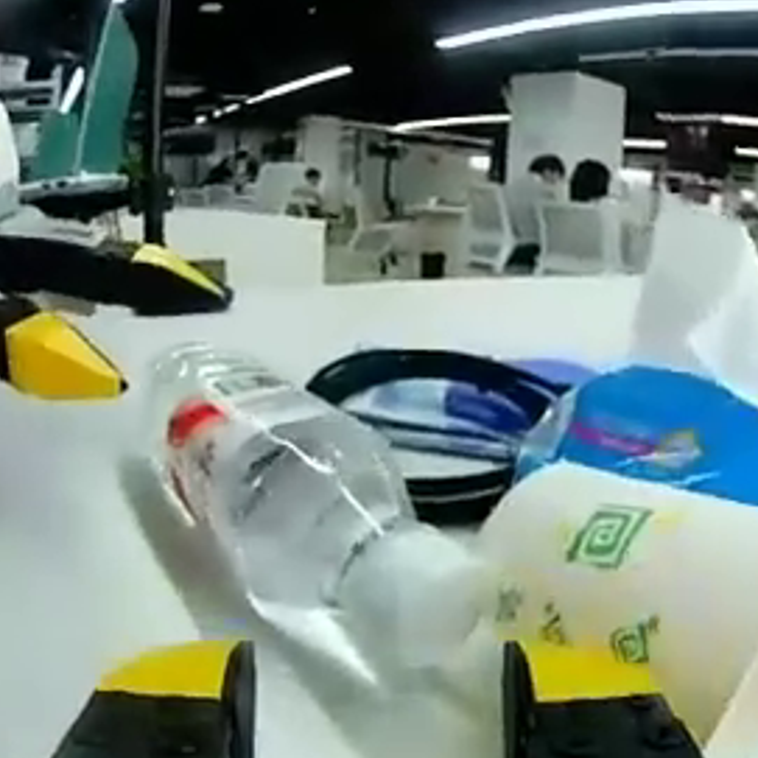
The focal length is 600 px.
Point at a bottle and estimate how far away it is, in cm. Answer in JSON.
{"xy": [292, 482], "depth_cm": 16.2}
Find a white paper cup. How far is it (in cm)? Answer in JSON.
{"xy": [739, 597], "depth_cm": 8.6}
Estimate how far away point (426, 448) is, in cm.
29.0
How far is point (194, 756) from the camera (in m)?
0.068
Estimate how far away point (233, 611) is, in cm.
17.3
